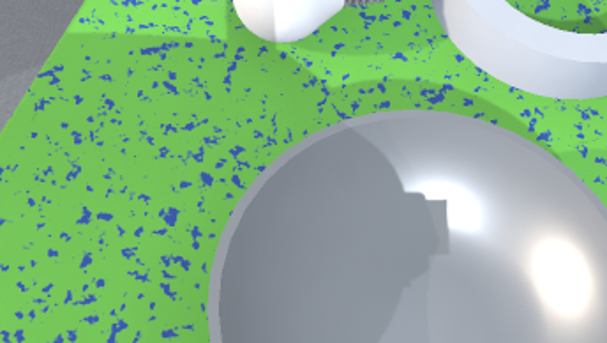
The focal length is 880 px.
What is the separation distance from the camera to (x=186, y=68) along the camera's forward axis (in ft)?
1.047

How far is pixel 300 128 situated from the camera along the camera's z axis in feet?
1.019

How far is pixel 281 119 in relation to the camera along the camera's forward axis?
1.023 ft

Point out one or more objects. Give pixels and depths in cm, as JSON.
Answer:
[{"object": "bowl", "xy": [431, 308], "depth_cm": 27.7}]

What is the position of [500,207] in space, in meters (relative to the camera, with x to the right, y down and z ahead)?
(0.065, 0.012, 0.284)

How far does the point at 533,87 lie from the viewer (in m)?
0.322

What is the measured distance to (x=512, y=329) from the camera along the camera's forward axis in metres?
0.275

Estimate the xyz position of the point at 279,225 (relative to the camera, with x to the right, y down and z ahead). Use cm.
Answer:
(-0.7, 1.6, 27.0)

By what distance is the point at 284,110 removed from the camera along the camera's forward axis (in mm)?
314

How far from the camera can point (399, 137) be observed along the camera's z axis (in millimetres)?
279

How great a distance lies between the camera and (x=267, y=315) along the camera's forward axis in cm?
26.3

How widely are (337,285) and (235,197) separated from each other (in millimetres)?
47
